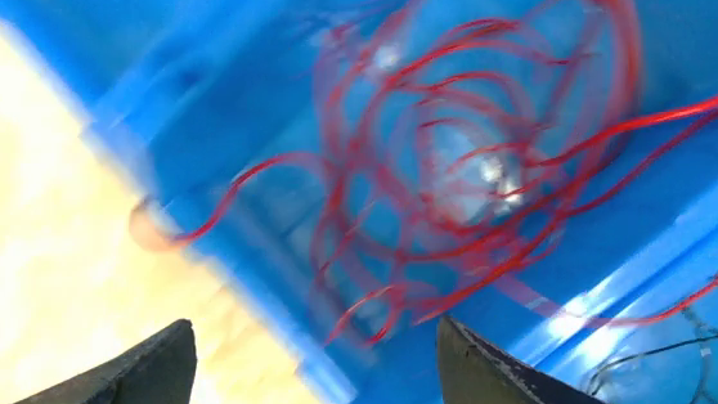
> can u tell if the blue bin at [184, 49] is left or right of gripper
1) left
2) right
1)
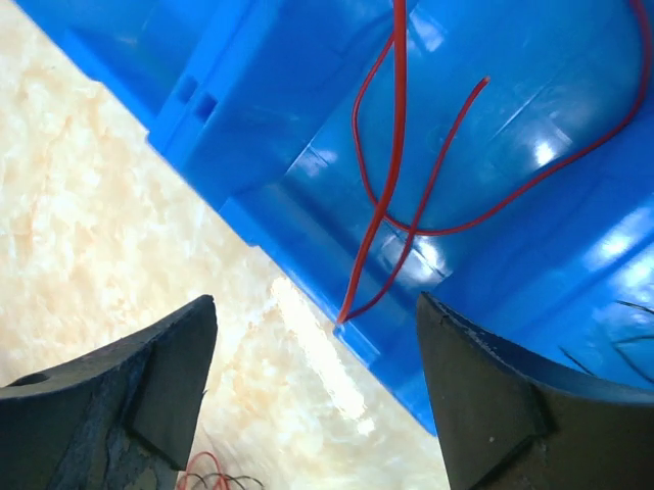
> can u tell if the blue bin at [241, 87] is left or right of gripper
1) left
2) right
1)
